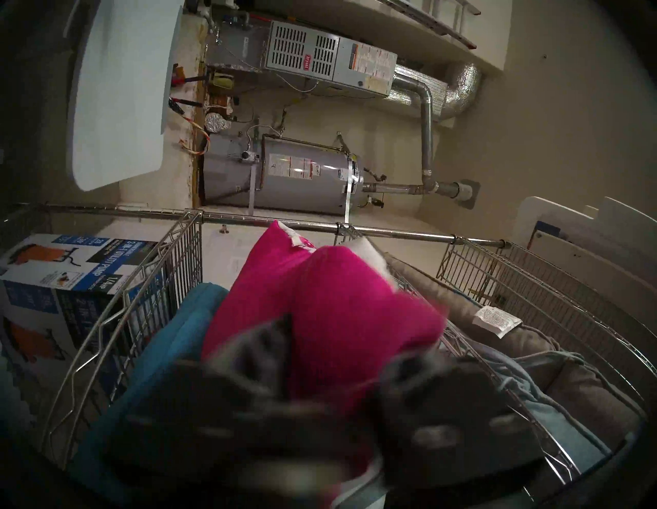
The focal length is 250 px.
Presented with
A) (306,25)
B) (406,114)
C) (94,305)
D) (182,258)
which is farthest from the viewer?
(406,114)

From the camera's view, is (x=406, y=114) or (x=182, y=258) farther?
(x=406, y=114)

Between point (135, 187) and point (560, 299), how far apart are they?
2399mm

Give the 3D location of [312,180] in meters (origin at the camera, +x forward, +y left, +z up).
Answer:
(2.193, 0.111, 0.593)

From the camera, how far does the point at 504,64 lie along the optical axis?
1956 mm

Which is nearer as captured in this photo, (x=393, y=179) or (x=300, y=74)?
(x=300, y=74)

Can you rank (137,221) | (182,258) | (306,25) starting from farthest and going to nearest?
(306,25)
(137,221)
(182,258)

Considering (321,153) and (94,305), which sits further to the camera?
(321,153)

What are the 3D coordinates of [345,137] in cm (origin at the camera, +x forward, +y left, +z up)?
(260.2, -21.8, 117.2)

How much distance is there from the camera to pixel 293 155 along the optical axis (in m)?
2.122

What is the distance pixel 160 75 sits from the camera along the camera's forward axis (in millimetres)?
609

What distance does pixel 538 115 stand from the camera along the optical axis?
1.702 m

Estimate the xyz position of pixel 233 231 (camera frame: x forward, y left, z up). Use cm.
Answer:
(186.3, 69.0, 12.4)

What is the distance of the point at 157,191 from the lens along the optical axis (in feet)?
5.864

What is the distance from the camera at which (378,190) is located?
2581mm

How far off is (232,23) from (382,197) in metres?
2.188

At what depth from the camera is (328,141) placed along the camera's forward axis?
101.31 inches

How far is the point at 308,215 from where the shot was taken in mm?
2426

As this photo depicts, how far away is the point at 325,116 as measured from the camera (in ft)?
8.084

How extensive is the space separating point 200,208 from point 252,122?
0.898 m

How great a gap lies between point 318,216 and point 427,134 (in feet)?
4.085

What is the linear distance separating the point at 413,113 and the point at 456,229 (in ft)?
4.190

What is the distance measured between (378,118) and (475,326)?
8.949 feet
